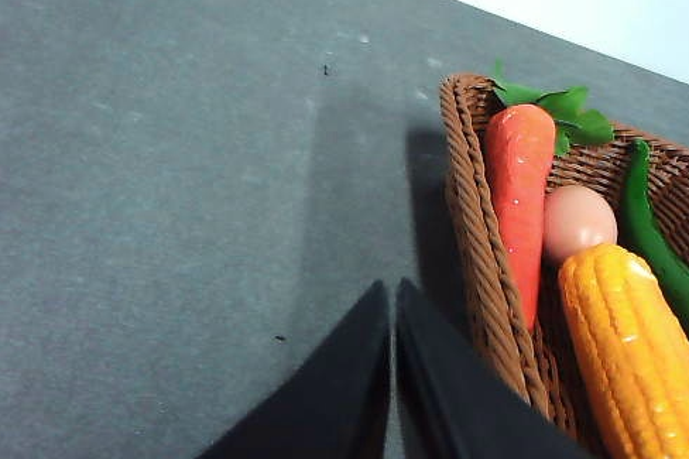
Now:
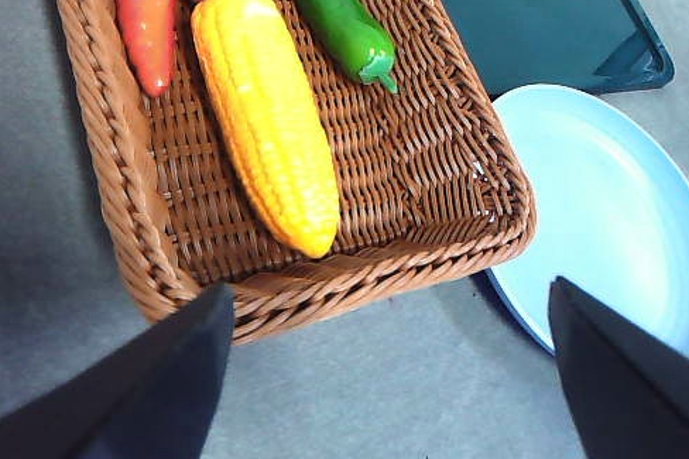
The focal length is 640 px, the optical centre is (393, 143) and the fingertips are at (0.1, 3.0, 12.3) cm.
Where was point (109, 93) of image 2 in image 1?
[511, 293]
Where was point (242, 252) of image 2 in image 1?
out of view
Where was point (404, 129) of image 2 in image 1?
out of view
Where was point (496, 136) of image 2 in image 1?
out of view
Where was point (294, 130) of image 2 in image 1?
out of view
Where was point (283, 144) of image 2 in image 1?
[679, 407]
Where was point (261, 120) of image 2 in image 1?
[652, 375]
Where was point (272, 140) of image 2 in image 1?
[665, 399]
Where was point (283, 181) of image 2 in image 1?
[682, 453]
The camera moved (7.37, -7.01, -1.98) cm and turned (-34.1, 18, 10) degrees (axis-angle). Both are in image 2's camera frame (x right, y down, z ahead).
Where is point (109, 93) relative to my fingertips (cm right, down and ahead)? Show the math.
Same point in image 1: (511, 293)
Lens distortion: small
Without the rotation = (511, 293) rotated by (34.1, -18, -10) degrees = (293, -108)
Disparity in y = -108 - 93 = -201 px
Pixels from centre = -108 - 143 = -251 px
Depth = (focal length × move down - pixels from centre × move ahead) / disparity = (640 × (-7.01) - (-251) × (-1.98)) / (-201) = (-4486.4 - 496.98) / (-201) = -4983.38 / (-201) = 24.8 cm
Right of the camera = (x - centre x) × depth / focal length = (109 - 393) × 24.8 / 640 = -11.0 cm
Down from the camera = (y - centre y) × depth / focal length = (93 - 143) × 24.8 / 640 = -1.9 cm
From the fingertips = (right, down, depth) - fingertips = (-11.0, -1.9, 24.8) - (0.1, 3.0, 12.3) = (-11.1, -4.9, 12.5) cm
Would closing now pinch that exact spot? no
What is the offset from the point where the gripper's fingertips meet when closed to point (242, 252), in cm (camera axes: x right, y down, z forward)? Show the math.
Same point in image 1: out of view, so can't triangulate
Depth by eye ≈ 29.6 cm
Right of the camera = (x - centre x) × depth / focal length = (242 - 393) × 29.6 / 640 = -7.0 cm
Down from the camera = (y - centre y) × depth / focal length = (252 - 143) × 29.6 / 640 = 5.0 cm
From the fingertips = (right, down, depth) - fingertips = (-7.0, 5.0, 29.6) - (0.1, 3.0, 12.3) = (-7.1, 2.0, 17.3) cm
Would closing now pinch that exact spot? no
